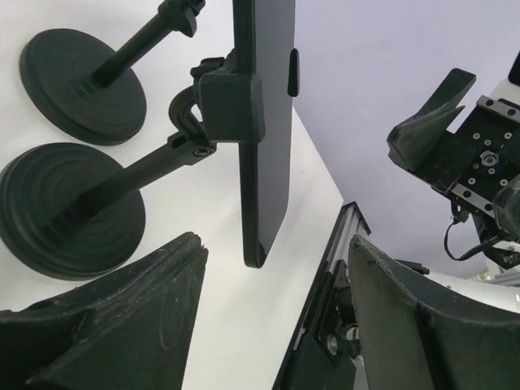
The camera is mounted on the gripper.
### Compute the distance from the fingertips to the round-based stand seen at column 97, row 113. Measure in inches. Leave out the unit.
9.9

